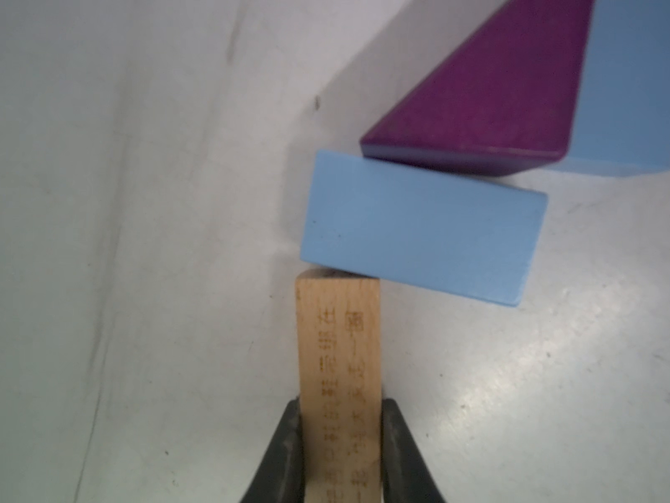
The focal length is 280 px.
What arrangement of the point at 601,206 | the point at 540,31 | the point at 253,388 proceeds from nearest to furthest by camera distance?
1. the point at 540,31
2. the point at 601,206
3. the point at 253,388

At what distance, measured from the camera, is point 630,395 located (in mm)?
84

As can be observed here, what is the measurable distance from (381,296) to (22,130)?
0.418 feet

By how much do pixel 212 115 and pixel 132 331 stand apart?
0.075m

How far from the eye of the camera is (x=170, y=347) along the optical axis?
99mm

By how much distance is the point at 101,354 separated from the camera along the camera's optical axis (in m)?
0.102

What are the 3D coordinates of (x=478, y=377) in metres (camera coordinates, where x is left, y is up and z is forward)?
(-0.045, -0.037, 0.088)

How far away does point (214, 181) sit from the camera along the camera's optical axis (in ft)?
0.289

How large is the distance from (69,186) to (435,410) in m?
0.139

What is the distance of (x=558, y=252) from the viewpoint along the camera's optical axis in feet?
0.263

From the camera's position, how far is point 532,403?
8.8 cm

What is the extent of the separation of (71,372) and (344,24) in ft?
0.472

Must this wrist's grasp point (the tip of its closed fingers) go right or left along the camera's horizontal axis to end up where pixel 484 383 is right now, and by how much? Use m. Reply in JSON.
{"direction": "right", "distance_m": 0.046}

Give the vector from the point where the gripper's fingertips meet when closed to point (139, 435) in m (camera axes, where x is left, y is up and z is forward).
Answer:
(0.073, -0.014, 0.010)

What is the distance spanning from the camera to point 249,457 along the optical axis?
0.102 metres

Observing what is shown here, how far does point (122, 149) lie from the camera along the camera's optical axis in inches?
3.54

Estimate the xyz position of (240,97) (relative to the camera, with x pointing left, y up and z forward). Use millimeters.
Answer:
(28, 43, 83)

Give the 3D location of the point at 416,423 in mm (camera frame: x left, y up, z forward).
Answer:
(-27, -53, 93)

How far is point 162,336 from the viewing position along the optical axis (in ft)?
0.323

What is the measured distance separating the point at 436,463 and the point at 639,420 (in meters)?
0.062

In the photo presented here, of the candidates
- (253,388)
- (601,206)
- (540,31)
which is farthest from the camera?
(253,388)

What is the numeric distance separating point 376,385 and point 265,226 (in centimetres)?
5.5

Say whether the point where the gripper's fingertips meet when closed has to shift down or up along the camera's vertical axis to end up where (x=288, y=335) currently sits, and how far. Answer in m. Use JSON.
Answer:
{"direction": "up", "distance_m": 0.024}

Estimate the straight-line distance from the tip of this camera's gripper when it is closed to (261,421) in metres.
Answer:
0.027

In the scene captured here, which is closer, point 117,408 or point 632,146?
point 632,146

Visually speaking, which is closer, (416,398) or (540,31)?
(540,31)
